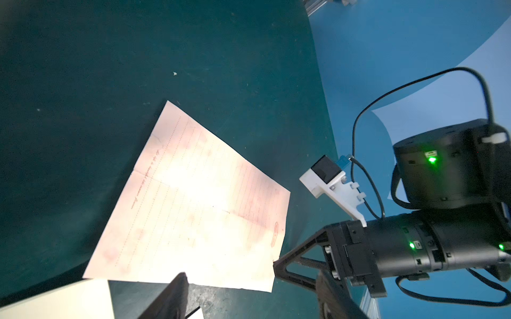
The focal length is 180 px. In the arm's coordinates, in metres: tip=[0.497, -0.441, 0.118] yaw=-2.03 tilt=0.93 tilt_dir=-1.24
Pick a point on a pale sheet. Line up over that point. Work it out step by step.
Pale sheet: pixel (197, 218)
Spot straight below the gripper: (179, 242)
Error right in the image: about 0.016 m
Error up in the image: about 0.019 m
Image right, in the arm's axes = (cos(yaw), sin(yaw)) = (cos(-2.03), sin(-2.03)) = (-0.443, -0.896)
Image up, in the arm's axes = (-sin(yaw), cos(yaw)) = (0.896, -0.443)
Move = error right * image right + error up * image up = 0.016 * (-0.443, -0.896) + 0.019 * (0.896, -0.443) = (0.010, -0.023) m
New position = tip + move = (0.497, -0.441) + (0.010, -0.023) = (0.507, -0.464) m
Length of the move = sqrt(0.010^2 + (-0.023)^2) = 0.025 m
Lined up before moving (within 0.02 m)? 0.025 >= 0.02, so no
